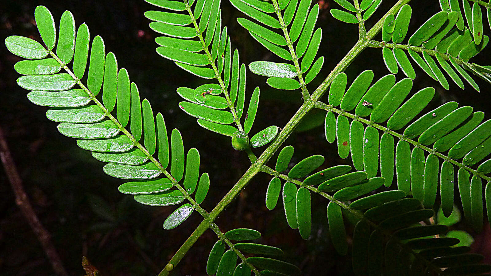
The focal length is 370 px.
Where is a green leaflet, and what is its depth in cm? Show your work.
Pixel: (60, 98)
Edges: (27, 97), (99, 108)
Size in pixels = sqrt((99 - 27)**2 + (108 - 97)**2) = 73 px
Actual size ~ 2.0 cm
Distance = focal length * actual size / size in pixels = 370 * 2.0 / 73 = 10.1 cm
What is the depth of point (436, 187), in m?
0.105
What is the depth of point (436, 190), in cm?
10.6
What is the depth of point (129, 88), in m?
0.106
